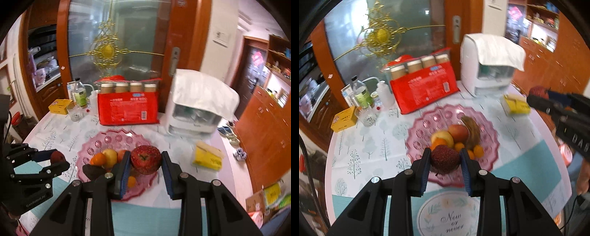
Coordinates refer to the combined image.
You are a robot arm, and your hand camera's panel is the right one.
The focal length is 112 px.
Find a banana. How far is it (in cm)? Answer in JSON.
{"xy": [472, 132], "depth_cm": 34.3}
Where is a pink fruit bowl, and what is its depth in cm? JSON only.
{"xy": [488, 127], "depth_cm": 34.4}
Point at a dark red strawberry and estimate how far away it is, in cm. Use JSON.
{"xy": [445, 159], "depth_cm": 10.2}
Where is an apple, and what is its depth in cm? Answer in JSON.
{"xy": [459, 131], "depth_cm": 33.5}
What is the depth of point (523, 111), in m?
0.413
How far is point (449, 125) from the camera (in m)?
0.402
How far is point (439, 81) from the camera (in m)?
0.443
